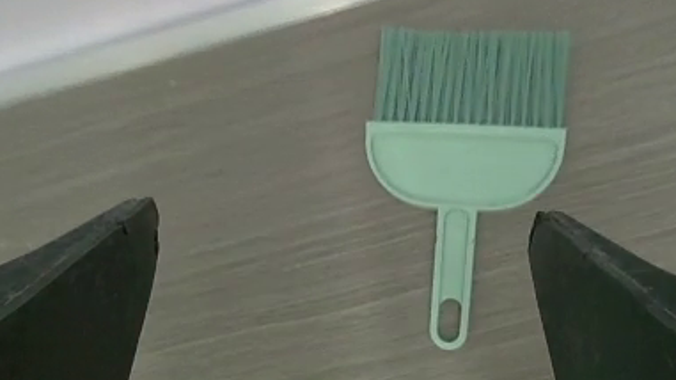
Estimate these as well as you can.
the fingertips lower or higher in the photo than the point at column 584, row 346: higher
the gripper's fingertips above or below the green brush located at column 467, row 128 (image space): below
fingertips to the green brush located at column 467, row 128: 28 cm
